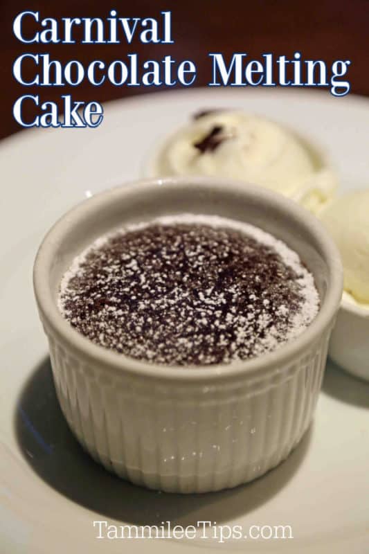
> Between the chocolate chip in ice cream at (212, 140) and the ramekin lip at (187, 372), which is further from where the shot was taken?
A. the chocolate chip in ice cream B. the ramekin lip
A
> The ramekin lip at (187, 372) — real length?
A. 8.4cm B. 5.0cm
A
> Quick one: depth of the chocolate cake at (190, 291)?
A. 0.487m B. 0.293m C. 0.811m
B
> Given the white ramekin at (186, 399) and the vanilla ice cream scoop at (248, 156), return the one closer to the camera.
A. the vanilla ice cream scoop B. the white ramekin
B
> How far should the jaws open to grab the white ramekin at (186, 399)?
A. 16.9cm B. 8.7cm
B
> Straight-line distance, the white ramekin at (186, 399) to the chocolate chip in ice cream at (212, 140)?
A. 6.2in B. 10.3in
A
